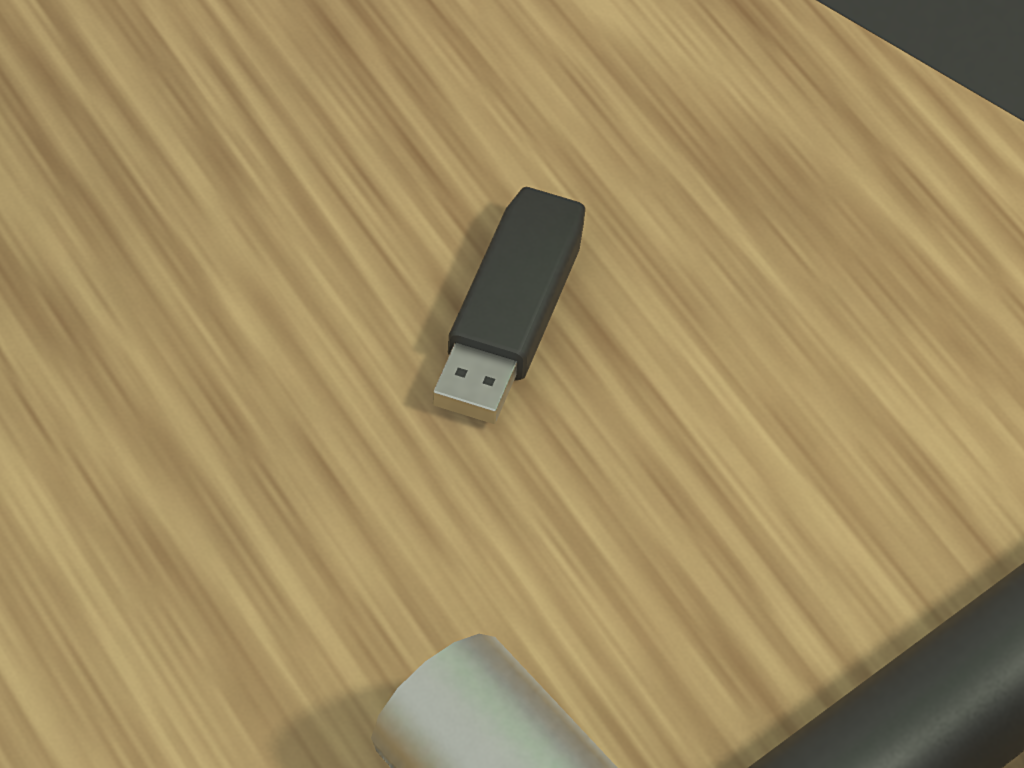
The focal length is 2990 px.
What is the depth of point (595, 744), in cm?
47.9
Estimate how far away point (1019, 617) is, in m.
0.490
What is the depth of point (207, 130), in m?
0.576
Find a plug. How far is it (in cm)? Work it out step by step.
Location: (510, 303)
Edge pixels: (470, 288), (548, 321)
Size in pixels = √((548 − 470)² + (321 − 288)²) = 85 px
Real size ≈ 1.6 cm
Distance = focal length × real size / size in pixels = 2990 × 1.6 / 85 = 56.3 cm
